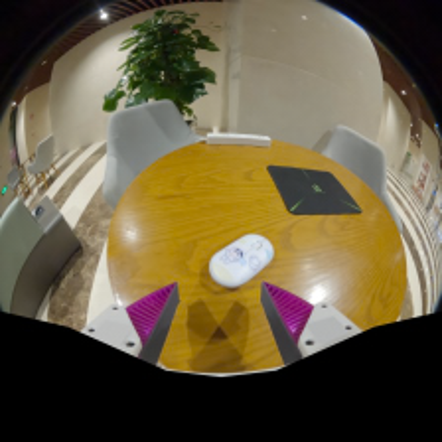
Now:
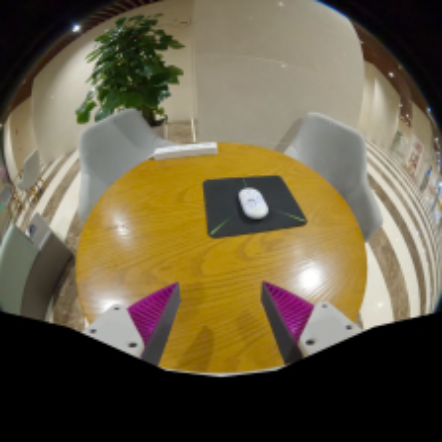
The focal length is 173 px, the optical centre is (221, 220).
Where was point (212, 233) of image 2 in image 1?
[292, 210]
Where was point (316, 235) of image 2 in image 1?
[370, 223]
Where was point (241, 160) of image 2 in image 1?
[294, 155]
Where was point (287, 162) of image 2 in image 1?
[331, 163]
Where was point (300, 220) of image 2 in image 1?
[356, 208]
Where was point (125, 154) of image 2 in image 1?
[156, 145]
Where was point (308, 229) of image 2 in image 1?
[364, 217]
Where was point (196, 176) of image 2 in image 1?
[257, 161]
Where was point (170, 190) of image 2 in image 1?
[234, 169]
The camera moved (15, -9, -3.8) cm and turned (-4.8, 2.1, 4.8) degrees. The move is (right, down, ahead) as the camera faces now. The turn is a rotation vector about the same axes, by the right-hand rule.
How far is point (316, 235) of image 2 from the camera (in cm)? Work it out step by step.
In image 1: (370, 223)
Lens distortion: too large to triangulate
Depth by eye ≈ 37.4 cm
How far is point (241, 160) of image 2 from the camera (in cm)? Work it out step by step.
In image 1: (294, 155)
Lens distortion: too large to triangulate
Depth by eye ≈ 57.4 cm
